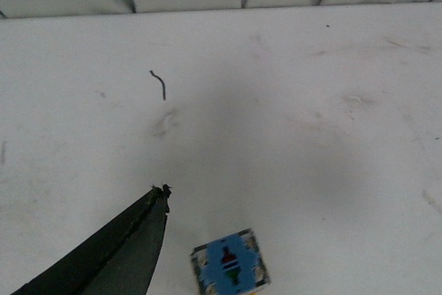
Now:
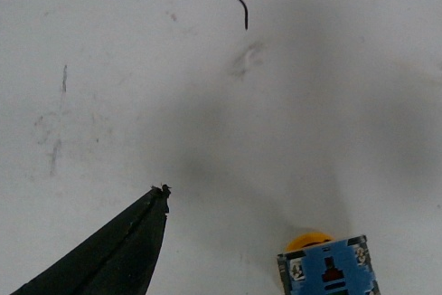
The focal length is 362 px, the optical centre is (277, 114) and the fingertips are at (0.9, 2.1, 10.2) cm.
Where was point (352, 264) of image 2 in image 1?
[242, 249]
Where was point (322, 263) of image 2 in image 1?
[220, 251]
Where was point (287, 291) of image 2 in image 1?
[198, 278]
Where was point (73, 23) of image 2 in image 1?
[11, 105]
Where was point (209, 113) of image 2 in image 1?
[135, 168]
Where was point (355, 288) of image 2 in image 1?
[245, 264]
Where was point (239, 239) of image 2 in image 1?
[164, 266]
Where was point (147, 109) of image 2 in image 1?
[81, 170]
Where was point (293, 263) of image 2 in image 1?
[200, 255]
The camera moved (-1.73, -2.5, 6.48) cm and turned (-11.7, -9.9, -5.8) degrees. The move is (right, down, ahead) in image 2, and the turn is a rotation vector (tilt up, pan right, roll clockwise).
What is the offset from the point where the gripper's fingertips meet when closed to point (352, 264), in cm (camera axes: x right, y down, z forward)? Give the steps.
Match in image 1: (242, 249)
Lens distortion: small
Without the rotation = (242, 249) rotated by (11.7, 9.9, 5.8) degrees = (296, 168)
Parallax in y = 168 − 264 = -96 px
Pixels from centre = 168 − 114 = 54 px
Depth = (focal length × move down − pixels from centre × move ahead) / parallax = (362 × (-2.5) − 54 × 6.48) / (-96) = (-905 − 349.92) / (-96) = -1254.92 / (-96) = 13.1 cm
Right of the camera = (x − centre x) × depth / focal length = (352 − 277) × 13.1 / 362 = 2.7 cm
Down from the camera = (y − centre y) × depth / focal length = (264 − 114) × 13.1 / 362 = 5.4 cm
Offset = (right, down, depth) − fingertips = (2.7, 5.4, 13.1) − (0.9, 2.1, 10.2) = (1.8, 3.3, 2.9) cm
Would closing now pinch that exact spot? no
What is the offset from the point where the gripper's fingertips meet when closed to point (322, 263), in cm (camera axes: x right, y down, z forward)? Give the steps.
Match in image 1: (220, 251)
Lens distortion: small
Without the rotation = (220, 251) rotated by (11.7, 9.9, 5.8) degrees = (275, 167)
Parallax in y = 167 − 263 = -96 px
Pixels from centre = 167 − 114 = 53 px
Depth = (focal length × move down − pixels from centre × move ahead) / parallax = (362 × (-2.5) − 53 × 6.48) / (-96) = (-905 − 343.44) / (-96) = -1248.44 / (-96) = 13.0 cm
Right of the camera = (x − centre x) × depth / focal length = (322 − 277) × 13.0 / 362 = 1.6 cm
Down from the camera = (y − centre y) × depth / focal length = (263 − 114) × 13.0 / 362 = 5.4 cm
Offset = (right, down, depth) − fingertips = (1.6, 5.4, 13.0) − (0.9, 2.1, 10.2) = (0.7, 3.3, 2.8) cm
Would closing now pinch that exact spot? no
